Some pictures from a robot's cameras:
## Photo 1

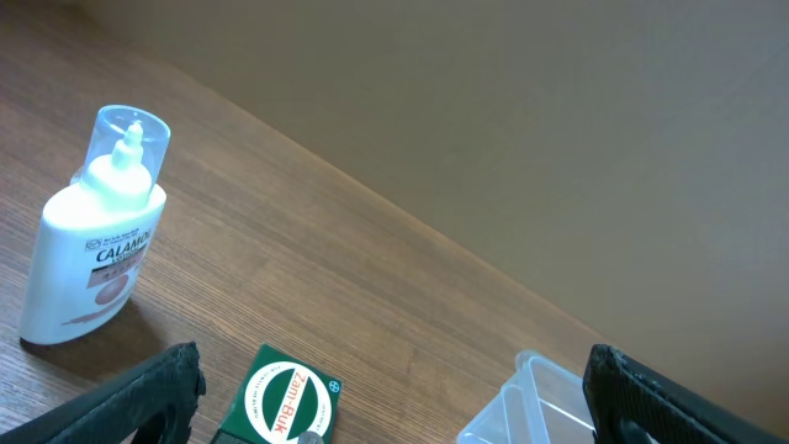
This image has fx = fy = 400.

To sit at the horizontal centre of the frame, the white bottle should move right.
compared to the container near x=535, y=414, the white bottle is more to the left in this shot.
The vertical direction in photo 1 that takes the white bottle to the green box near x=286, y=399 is down.
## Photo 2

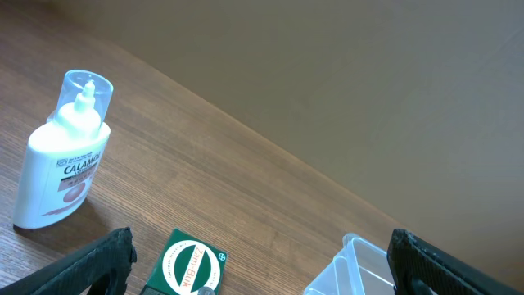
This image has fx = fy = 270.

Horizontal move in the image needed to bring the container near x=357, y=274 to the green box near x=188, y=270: left.
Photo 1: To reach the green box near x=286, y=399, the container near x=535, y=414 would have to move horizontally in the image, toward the left.
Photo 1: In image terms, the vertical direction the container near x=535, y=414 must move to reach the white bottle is up.
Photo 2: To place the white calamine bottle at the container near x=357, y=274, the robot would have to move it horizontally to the right in the image.
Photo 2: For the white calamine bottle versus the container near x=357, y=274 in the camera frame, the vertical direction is up.
